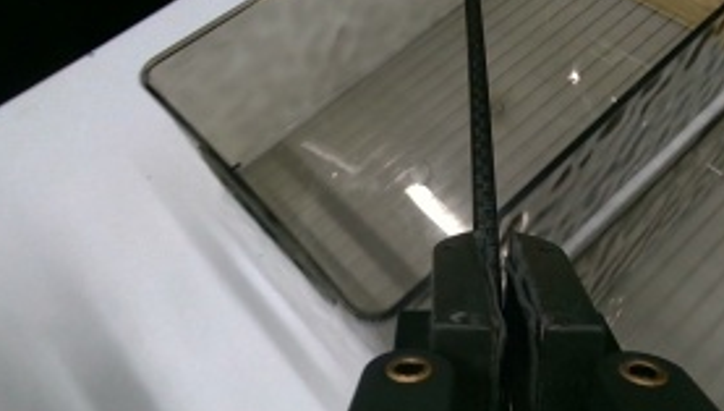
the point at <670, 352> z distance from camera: 0.21 m
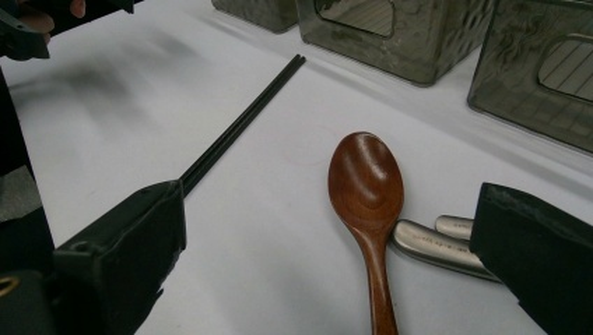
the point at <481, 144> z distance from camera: 0.19 m
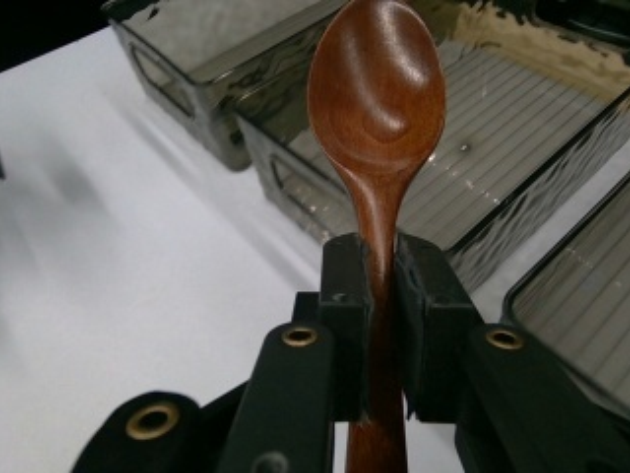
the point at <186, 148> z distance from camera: 0.34 m
